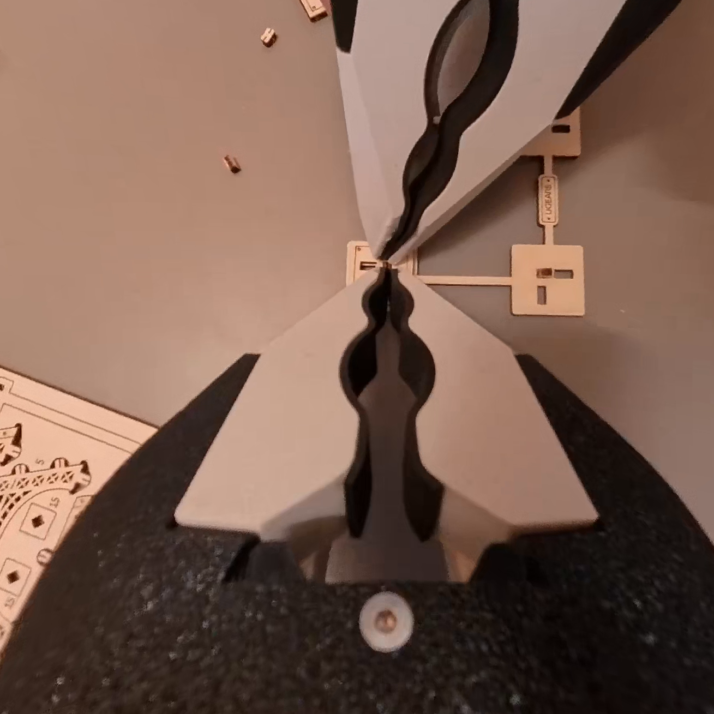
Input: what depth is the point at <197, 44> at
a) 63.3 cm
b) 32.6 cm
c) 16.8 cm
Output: c)
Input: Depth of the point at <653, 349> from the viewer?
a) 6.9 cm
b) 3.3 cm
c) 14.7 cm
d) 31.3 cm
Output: c)
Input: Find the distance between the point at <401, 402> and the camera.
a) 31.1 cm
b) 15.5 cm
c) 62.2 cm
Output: b)
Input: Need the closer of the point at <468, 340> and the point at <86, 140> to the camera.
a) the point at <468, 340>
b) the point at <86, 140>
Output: a)
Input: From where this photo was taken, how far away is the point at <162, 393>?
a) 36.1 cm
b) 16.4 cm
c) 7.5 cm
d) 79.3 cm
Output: b)
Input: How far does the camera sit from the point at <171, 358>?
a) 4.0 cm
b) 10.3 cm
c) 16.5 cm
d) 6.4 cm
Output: c)
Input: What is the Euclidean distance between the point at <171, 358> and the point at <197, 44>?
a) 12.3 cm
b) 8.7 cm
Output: a)
